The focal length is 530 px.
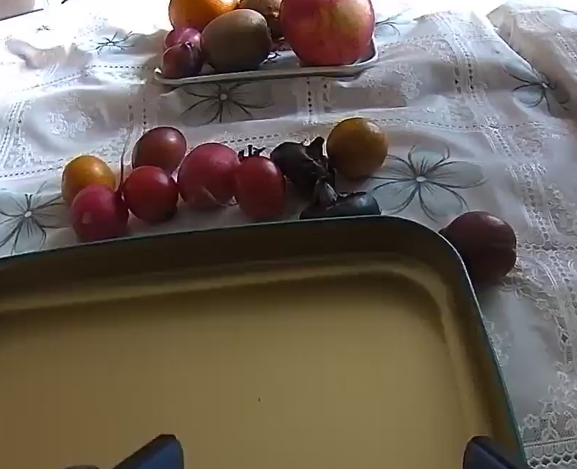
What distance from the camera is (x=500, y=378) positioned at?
0.602ft

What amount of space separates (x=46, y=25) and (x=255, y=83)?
383 mm

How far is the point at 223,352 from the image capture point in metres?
0.247

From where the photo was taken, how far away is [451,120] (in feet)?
1.225

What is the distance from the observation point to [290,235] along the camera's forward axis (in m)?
0.262

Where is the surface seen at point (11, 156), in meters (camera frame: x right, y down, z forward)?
(-0.234, -0.072, 0.405)

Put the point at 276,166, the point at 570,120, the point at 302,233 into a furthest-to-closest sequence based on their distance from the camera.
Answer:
the point at 570,120 > the point at 276,166 > the point at 302,233

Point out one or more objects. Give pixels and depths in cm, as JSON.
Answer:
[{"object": "white plate", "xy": [262, 72], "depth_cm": 41.2}, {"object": "empty gold tin tray", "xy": [198, 360], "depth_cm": 24.5}, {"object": "apple", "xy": [328, 21], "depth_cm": 37.5}]

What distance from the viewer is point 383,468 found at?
0.198 m

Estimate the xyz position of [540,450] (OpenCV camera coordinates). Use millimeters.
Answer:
(105, 88, 191)

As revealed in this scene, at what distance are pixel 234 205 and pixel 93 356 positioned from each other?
12.5cm

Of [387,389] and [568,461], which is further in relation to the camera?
[387,389]

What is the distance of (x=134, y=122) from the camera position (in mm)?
418

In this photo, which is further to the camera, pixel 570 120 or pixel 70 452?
pixel 570 120

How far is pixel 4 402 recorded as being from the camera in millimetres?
235

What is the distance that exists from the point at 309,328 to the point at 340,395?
39mm

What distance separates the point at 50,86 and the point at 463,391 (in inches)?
17.14

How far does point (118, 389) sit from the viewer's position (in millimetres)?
237
